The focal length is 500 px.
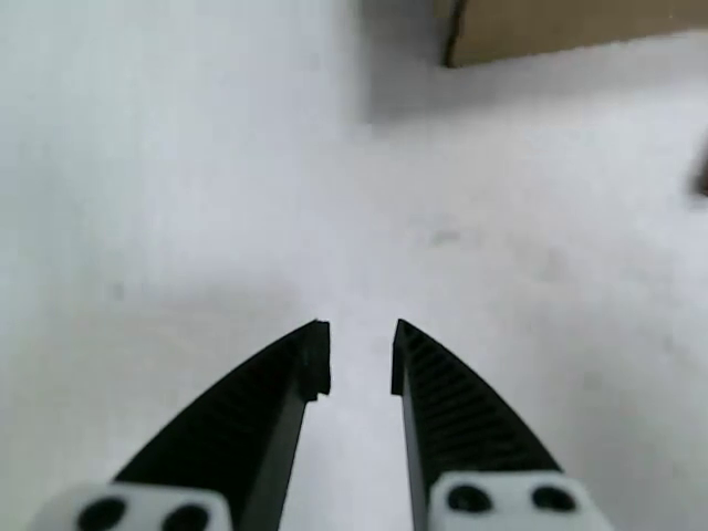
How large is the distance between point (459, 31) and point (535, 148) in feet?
0.163

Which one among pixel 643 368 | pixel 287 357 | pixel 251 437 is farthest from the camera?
pixel 643 368

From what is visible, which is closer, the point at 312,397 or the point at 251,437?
the point at 251,437

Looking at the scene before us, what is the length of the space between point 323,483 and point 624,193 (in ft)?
0.479

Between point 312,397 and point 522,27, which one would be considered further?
point 522,27

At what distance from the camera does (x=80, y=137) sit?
8.03 inches

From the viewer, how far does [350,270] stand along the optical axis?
0.182 meters

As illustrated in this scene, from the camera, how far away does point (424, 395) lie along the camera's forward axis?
0.105 meters

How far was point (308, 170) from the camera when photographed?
0.627ft

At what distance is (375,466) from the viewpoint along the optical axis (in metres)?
0.171

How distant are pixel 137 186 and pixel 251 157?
4.7 centimetres

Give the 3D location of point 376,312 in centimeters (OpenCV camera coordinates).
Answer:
(0.8, 1.7, 17.9)

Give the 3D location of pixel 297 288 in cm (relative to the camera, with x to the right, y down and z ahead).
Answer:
(-2.1, 0.8, 18.3)

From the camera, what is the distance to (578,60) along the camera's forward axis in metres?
0.188

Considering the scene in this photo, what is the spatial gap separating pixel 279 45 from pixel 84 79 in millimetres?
83

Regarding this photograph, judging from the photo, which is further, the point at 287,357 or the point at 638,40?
the point at 638,40

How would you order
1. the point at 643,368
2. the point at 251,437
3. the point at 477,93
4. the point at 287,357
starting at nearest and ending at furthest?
the point at 251,437 → the point at 287,357 → the point at 643,368 → the point at 477,93

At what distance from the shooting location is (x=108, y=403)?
184 millimetres

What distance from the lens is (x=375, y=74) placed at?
196 millimetres

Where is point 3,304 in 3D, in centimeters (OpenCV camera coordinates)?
(-13.6, 1.5, 19.4)

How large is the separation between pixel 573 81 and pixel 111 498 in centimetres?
19.2

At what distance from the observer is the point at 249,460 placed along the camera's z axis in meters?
0.085

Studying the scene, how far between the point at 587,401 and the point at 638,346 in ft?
0.082
